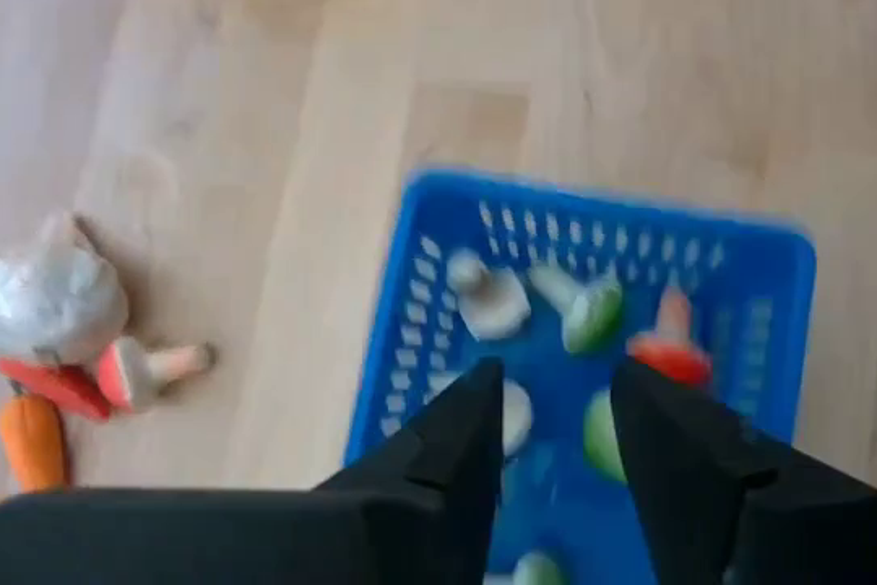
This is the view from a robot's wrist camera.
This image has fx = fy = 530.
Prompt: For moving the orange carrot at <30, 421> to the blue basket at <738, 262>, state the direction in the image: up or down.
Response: Up.

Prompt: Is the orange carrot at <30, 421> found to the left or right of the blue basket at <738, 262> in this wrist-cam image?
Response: Left.

